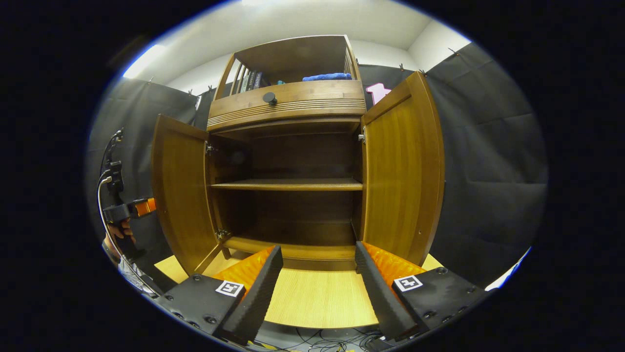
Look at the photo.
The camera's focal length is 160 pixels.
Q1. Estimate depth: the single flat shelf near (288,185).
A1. 479 mm

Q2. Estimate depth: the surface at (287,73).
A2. 709 mm

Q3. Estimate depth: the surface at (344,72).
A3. 712 mm

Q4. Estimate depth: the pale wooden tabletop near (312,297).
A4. 345 mm

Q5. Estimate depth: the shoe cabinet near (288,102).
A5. 430 mm

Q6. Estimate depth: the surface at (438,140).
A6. 123 mm

